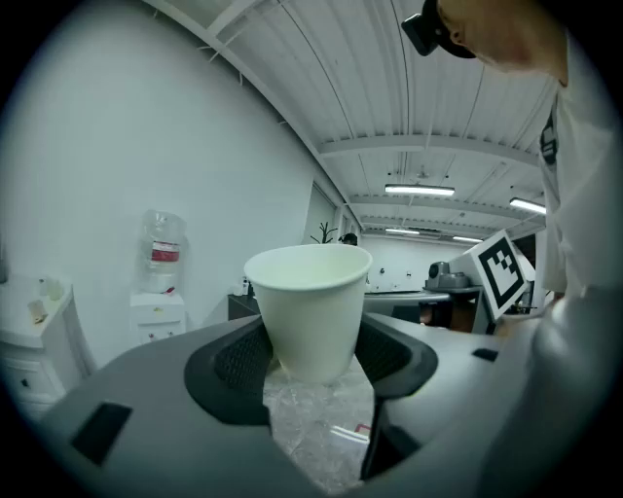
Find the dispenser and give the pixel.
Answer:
[159,292]

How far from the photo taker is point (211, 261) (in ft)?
3.376

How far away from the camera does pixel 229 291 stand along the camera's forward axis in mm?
1195

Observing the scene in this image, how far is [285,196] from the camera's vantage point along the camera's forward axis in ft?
5.686

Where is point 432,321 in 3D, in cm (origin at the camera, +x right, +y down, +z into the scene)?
(11.0, 6.8, 10.5)

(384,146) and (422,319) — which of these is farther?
(384,146)

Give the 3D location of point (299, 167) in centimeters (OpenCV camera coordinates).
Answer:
(-18.5, -111.9, 188.6)

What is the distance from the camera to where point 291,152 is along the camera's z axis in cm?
168.9

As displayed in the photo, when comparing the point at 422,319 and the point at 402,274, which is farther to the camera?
the point at 402,274

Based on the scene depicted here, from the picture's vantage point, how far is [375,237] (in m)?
5.202

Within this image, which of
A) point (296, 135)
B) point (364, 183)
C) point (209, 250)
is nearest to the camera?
point (209, 250)

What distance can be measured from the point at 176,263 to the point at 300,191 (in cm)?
170.2

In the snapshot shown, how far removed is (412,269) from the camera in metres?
4.592

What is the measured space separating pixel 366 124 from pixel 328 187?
55.17 inches

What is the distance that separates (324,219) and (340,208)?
747mm

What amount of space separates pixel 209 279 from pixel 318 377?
127.5cm

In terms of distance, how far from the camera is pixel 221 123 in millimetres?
856

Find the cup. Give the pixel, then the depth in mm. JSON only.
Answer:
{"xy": [308, 306], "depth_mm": 53}

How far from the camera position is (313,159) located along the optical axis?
2179 millimetres
